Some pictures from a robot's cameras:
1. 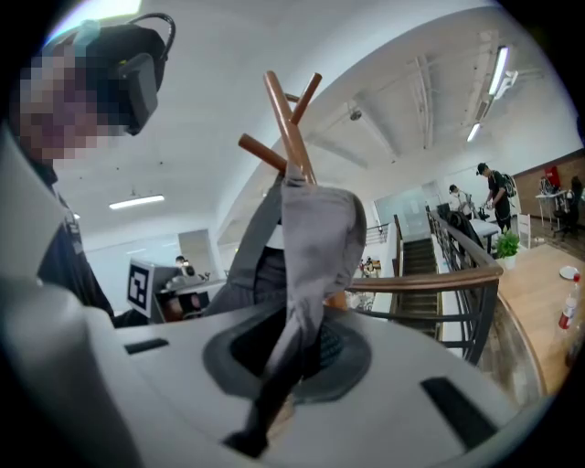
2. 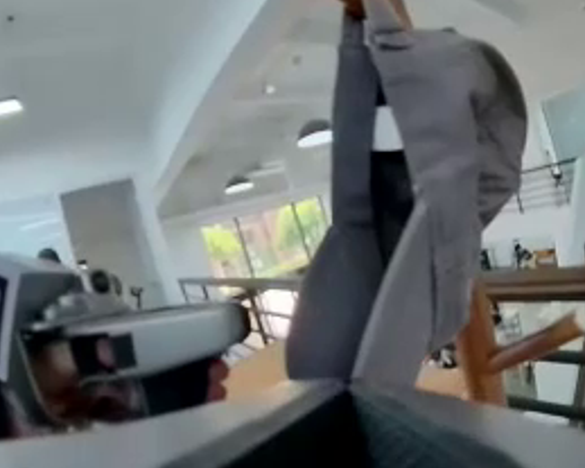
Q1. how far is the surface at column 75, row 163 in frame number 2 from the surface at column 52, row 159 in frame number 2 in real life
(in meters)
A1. 0.26

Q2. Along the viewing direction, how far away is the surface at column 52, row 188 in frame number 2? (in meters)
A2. 3.56

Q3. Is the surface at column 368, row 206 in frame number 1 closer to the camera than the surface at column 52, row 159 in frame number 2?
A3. no

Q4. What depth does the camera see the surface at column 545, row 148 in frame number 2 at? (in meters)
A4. 5.43

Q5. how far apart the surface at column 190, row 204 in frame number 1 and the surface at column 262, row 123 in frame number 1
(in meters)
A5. 3.43

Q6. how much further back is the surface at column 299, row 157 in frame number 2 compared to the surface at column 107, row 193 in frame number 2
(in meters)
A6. 1.78

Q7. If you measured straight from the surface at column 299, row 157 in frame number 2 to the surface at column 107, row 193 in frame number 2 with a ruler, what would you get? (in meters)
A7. 3.28

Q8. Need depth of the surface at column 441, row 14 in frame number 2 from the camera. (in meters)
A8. 4.02

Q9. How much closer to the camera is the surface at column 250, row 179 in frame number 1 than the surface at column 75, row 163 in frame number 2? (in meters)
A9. 2.07

